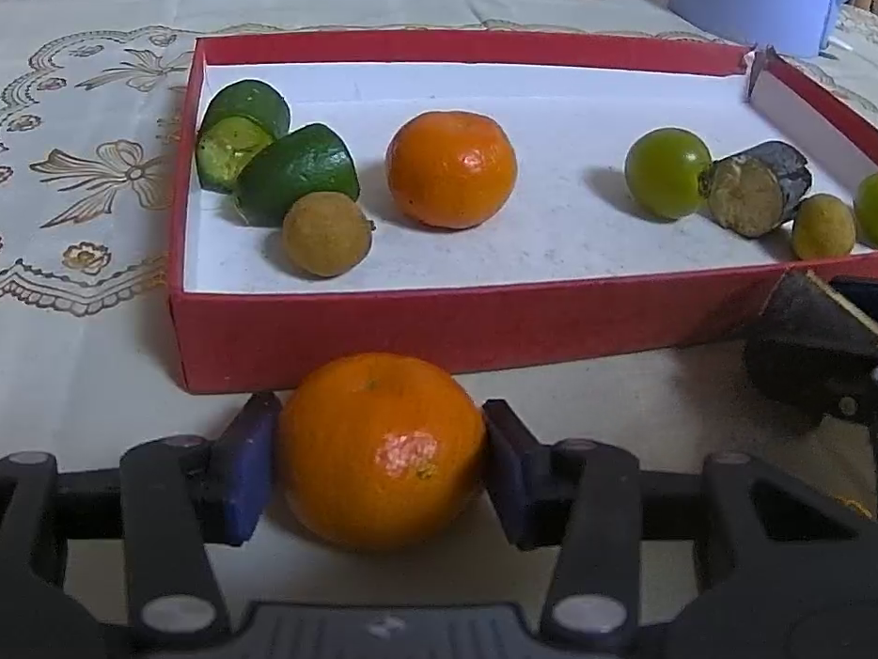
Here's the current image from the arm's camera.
What should the robot do to move the red tray at (406, 327) to where the orange mandarin at (378, 447) is? Give the distances along the camera's left/right, up/down and forward/back.
Answer: 0.2 inches left; 0.6 inches down; 1.9 inches back
Is the orange mandarin too wide for a 2 inches grip?
Answer: no
